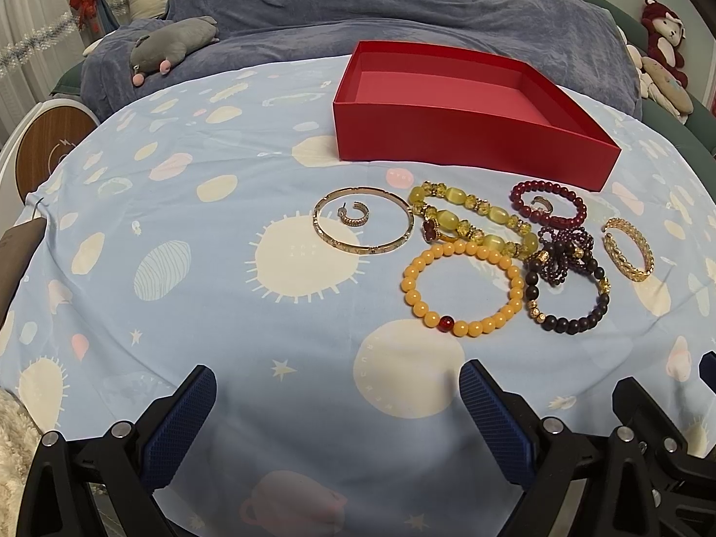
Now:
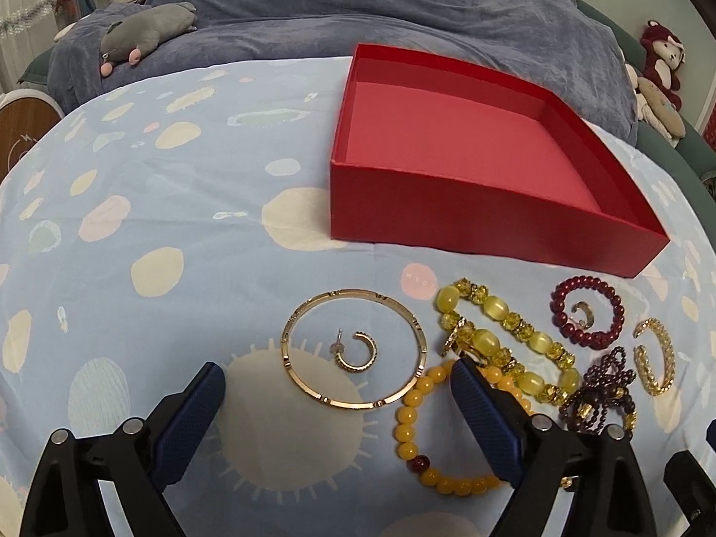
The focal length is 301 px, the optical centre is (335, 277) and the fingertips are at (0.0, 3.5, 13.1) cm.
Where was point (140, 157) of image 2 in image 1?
[195, 129]
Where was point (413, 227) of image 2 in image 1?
[399, 147]
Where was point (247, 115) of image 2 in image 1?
[277, 98]
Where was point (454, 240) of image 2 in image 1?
[431, 155]
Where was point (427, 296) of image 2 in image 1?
[405, 186]
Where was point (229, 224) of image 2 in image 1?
[269, 157]
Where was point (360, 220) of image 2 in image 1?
[358, 144]
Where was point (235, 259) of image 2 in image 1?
[273, 175]
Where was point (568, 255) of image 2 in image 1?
[529, 168]
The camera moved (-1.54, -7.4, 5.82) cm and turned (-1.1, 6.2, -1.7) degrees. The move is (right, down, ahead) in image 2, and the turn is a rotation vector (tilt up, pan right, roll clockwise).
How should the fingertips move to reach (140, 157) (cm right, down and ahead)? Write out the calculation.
Same point in image 1: (195, 129)
Lens distortion: too large to triangulate
Depth by eye: about 20.6 cm
Right of the camera: about -17.0 cm
Down from the camera: about -10.4 cm
Offset = (right, down, depth) - fingertips = (-17.0, -10.4, 20.6) - (0.0, 3.5, 13.1) = (-17.0, -13.9, 7.5) cm
Between the fingers? no
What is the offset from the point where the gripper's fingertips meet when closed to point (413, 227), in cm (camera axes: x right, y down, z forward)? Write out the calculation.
Same point in image 1: (399, 147)
Lens distortion: too large to triangulate
Depth by eye: about 14.2 cm
Right of the camera = (x - centre x) * depth / focal length = (413 - 335) * 14.2 / 301 = 3.7 cm
Down from the camera = (y - centre y) * depth / focal length = (227 - 277) * 14.2 / 301 = -2.4 cm
Offset = (right, down, depth) - fingertips = (3.7, -2.4, 14.2) - (0.0, 3.5, 13.1) = (3.7, -5.9, 1.1) cm
Between the fingers? no
